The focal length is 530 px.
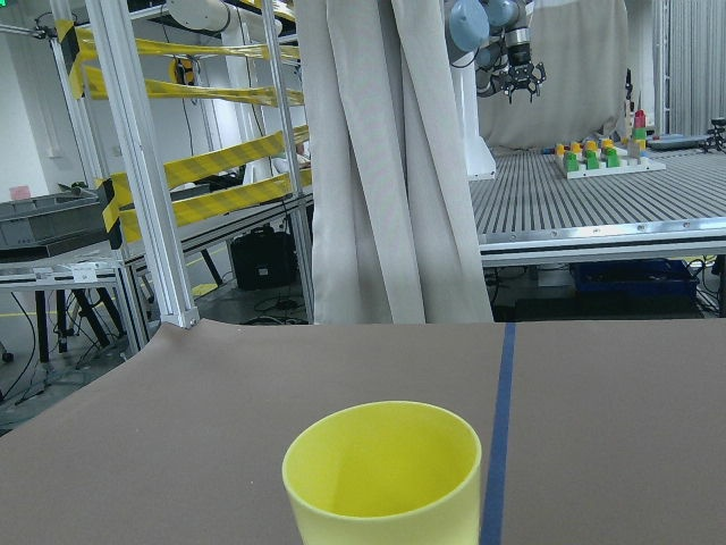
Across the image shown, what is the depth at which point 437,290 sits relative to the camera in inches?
42.82

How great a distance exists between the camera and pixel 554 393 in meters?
0.400

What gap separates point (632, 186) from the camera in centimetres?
146.6

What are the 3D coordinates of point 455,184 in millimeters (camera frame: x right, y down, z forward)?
(179, -177, 1027)

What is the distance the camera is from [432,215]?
1057 mm

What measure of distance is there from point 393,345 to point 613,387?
0.204 meters

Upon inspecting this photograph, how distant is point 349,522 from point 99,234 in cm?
190.3

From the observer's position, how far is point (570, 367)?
1.430 feet

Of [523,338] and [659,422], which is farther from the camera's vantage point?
[523,338]

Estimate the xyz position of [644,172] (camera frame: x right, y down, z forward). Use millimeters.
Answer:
(908, -334, 1702)

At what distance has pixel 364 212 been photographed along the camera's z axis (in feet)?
3.638

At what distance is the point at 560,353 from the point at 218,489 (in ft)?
0.983

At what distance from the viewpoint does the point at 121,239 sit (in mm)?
1422

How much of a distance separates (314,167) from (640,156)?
4.010 feet

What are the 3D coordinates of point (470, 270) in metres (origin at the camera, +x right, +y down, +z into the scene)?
(0.212, -0.009, 1.051)

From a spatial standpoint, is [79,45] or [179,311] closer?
[179,311]

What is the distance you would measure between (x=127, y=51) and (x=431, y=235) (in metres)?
0.657

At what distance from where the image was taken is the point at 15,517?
13.21 inches

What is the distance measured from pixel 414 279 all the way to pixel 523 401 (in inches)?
26.62

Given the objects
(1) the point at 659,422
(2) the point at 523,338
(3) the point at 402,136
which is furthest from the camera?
(3) the point at 402,136

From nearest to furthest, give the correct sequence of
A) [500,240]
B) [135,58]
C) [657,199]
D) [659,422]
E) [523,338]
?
[659,422] < [523,338] < [135,58] < [500,240] < [657,199]

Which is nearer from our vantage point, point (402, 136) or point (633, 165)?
point (402, 136)

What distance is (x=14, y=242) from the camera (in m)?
1.643
